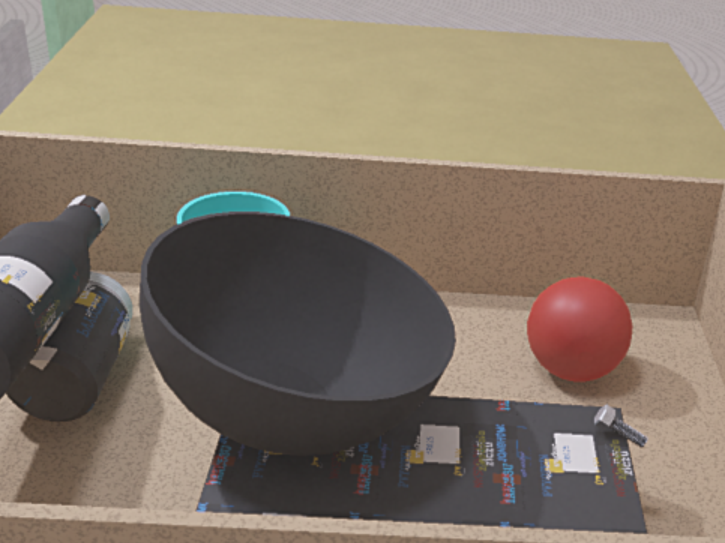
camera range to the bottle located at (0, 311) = 22 inches.
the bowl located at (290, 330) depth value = 25 inches.
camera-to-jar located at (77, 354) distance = 26 inches.
